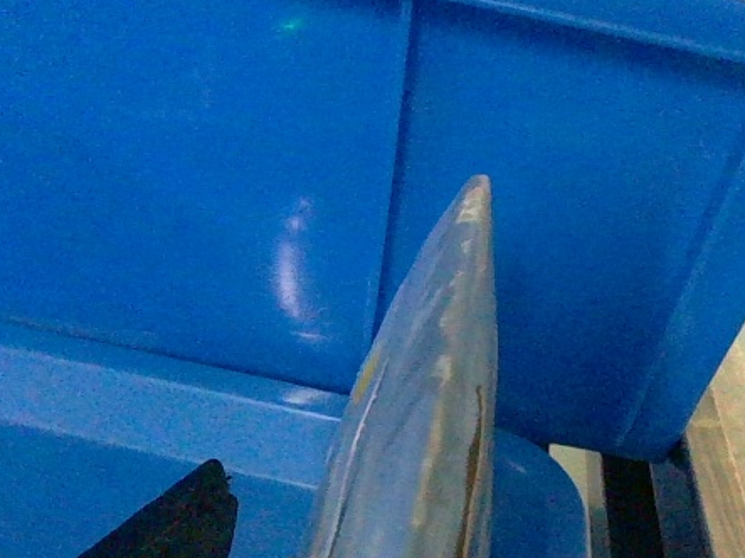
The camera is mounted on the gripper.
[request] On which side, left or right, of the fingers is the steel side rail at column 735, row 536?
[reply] right
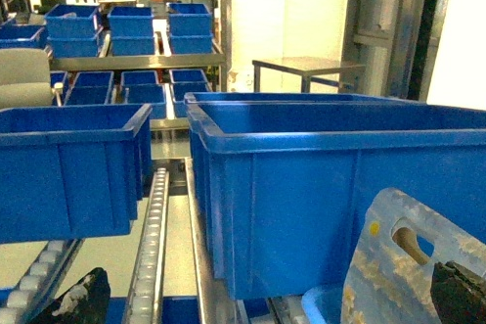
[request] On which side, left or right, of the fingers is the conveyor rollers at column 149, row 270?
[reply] left
